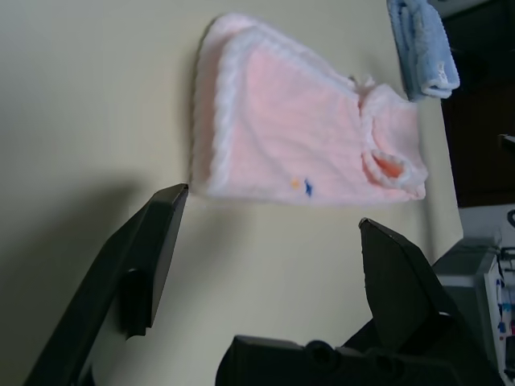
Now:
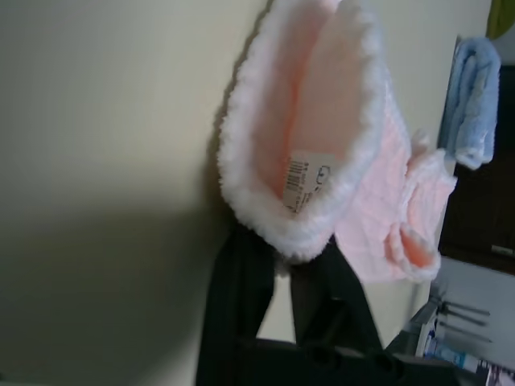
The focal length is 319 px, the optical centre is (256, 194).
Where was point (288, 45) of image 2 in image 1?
[219, 47]
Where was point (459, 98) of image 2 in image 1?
[407, 44]
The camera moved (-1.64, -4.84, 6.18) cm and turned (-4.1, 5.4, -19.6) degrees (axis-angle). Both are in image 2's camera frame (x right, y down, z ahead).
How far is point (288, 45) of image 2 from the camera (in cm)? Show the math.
Match in image 1: (219, 47)
Lens distortion: small
Corrected for the turn = (219, 47) rotated by (4.1, -5.4, 19.6) degrees = (245, 8)
Shift in x = 245 - 288 = -43 px
Pixels from centre = 245 - 256 = -11 px
Depth = (focal length * move right - pixels from centre * move ahead) / shift = (319 * (-1.64) - (-11) * 6.18) / (-43) = (-523.16 - (-67.98)) / (-43) = -455.18 / (-43) = 10.6 cm
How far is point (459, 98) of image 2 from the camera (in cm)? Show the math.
Match in image 1: (407, 44)
Lens distortion: small
Corrected for the turn = (407, 44) rotated by (4.1, -5.4, 19.6) degrees = (420, 78)
Shift in x = 420 - 459 = -39 px
Pixels from centre = 420 - 256 = 164 px
Depth = (focal length * move right - pixels from centre * move ahead) / shift = (319 * (-1.64) - 164 * 6.18) / (-39) = (-523.16 - 1013.52) / (-39) = -1536.68 / (-39) = 39.4 cm
